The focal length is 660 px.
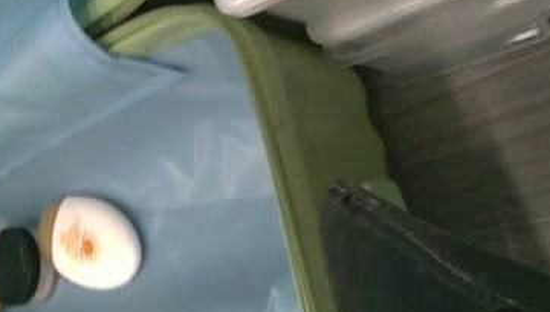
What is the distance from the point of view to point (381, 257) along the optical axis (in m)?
0.120

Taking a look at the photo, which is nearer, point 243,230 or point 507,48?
point 507,48

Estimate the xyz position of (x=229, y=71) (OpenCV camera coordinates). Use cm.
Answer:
(-2.3, -4.2, 32.5)

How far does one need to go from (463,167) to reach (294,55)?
0.342ft

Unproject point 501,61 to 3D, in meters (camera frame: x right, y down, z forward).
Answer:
(0.100, -0.044, 0.325)

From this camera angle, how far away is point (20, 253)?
0.483m

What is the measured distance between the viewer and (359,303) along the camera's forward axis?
13.1 cm

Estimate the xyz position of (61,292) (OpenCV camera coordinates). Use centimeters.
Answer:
(-16.1, 10.4, 48.6)

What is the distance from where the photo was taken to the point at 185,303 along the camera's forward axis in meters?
0.404

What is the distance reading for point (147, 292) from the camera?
0.428 m

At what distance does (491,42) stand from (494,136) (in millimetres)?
43

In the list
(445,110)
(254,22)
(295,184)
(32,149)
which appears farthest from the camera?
(32,149)

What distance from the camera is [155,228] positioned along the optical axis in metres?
0.433

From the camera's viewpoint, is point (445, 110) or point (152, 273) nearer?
point (445, 110)

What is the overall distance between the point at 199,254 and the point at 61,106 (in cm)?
12.9

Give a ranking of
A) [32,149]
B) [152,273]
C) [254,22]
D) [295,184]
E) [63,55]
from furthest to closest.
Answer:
[152,273]
[32,149]
[63,55]
[254,22]
[295,184]

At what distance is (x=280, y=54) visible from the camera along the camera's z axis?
273 mm

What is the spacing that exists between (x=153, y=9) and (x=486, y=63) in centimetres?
15.7

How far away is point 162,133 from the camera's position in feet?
1.305

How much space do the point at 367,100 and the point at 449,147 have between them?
48mm

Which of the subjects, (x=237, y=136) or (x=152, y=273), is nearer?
(x=237, y=136)

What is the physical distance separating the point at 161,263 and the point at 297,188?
20.4 centimetres

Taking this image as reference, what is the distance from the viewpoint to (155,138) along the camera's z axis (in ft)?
1.321
